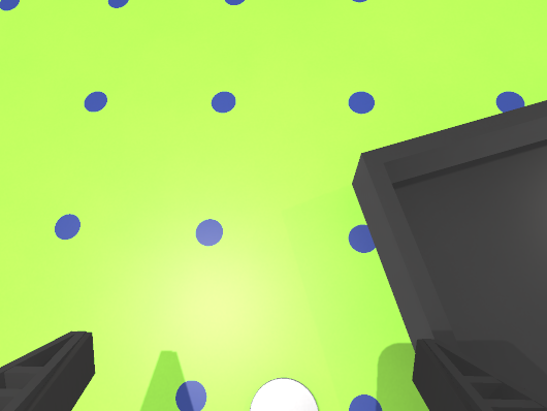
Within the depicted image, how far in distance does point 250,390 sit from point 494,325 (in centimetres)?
7.0

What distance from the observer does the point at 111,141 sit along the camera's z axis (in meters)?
0.14

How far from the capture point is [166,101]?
0.15 meters

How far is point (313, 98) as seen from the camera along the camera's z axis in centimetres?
14.4

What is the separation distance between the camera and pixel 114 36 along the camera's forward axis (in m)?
0.16

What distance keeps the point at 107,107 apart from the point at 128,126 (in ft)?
0.04

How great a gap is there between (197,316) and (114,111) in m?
0.08

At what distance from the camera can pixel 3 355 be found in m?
0.12

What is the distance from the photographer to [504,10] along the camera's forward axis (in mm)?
150

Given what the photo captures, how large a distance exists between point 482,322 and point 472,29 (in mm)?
102

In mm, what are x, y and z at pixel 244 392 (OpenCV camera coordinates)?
(-8, 53, 114)

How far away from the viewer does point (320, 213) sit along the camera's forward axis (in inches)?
5.12

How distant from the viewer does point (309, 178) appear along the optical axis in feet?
0.44

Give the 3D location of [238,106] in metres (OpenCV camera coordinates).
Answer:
(-0.012, -0.035, 0.145)

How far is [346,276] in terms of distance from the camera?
123 mm

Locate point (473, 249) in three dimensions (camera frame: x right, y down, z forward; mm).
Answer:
(58, 13, 120)

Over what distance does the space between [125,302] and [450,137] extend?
0.11m
